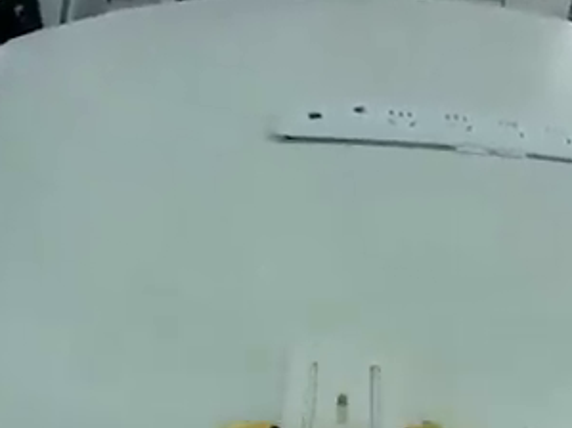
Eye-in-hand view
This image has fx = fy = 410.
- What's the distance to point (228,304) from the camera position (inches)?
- 6 in or so.
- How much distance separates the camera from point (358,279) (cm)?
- It's 17 cm away.
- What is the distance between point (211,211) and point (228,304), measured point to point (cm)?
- Somewhere around 6 cm.
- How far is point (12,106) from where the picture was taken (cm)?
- Estimated at 39 cm.
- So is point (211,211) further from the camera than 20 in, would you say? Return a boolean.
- False
